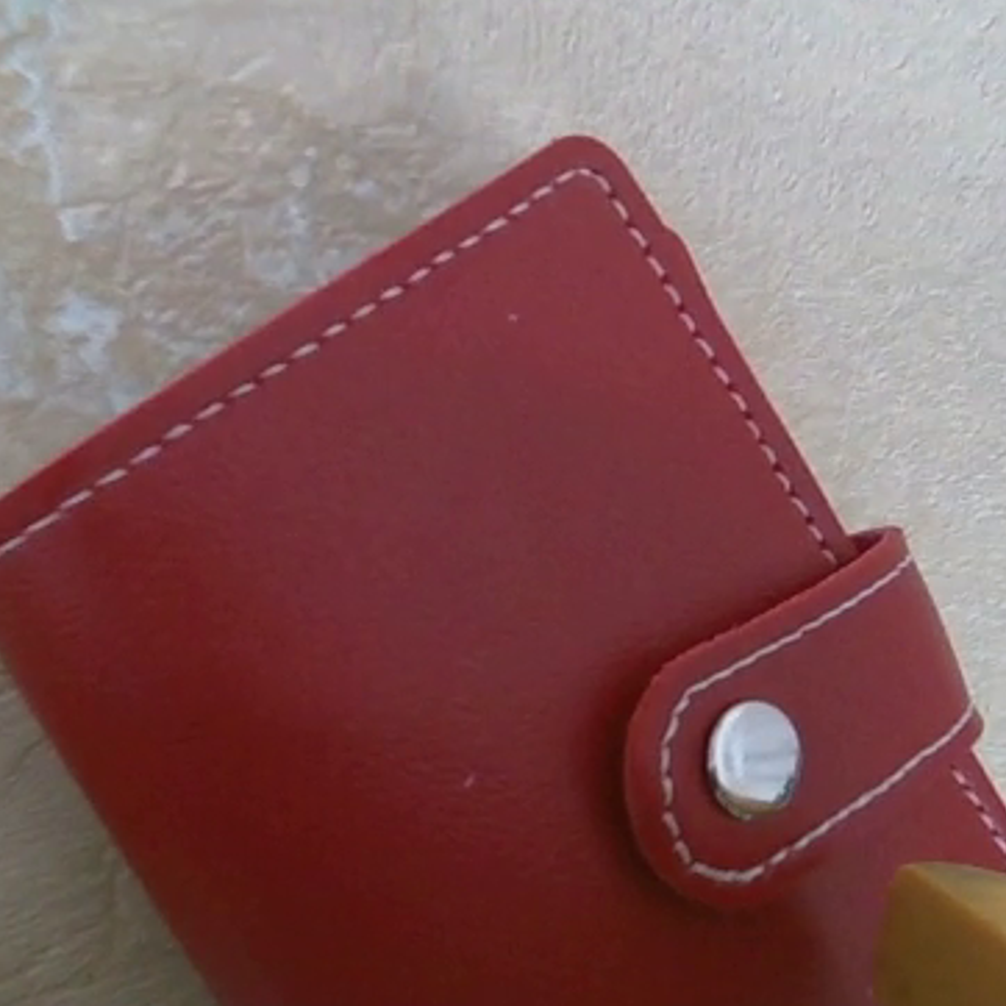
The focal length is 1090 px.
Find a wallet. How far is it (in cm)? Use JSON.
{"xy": [412, 707], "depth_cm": 8.6}
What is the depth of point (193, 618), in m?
0.082
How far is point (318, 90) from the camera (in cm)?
11.0
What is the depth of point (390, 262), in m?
0.088
